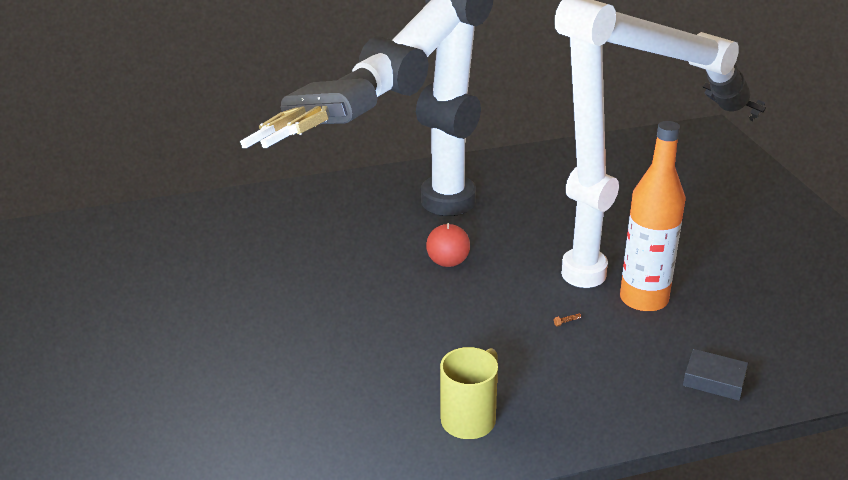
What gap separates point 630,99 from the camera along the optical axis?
3562 millimetres

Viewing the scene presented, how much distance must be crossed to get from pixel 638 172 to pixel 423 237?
463 millimetres

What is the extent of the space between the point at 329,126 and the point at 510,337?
83.02 inches

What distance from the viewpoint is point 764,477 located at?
2048mm

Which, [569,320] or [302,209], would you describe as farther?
[302,209]

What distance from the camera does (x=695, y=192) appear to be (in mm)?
1770

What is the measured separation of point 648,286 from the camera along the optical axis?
57.34 inches

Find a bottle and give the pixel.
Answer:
[654, 227]

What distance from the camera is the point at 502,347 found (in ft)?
4.649

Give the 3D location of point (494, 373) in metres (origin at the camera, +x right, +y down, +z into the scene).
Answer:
(0.090, 0.171, 1.230)

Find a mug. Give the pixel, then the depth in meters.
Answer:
(469, 401), 1.227 meters

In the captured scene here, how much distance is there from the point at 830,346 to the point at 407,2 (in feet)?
10.959

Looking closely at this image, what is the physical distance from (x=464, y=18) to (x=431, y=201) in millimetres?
340

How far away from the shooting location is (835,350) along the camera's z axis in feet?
4.596

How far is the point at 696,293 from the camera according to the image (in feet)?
4.981

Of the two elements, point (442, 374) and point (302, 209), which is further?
point (302, 209)

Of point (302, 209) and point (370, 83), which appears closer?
point (370, 83)

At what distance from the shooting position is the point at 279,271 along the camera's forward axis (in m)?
1.583

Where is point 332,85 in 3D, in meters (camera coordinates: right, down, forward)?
(-0.135, -0.227, 1.411)
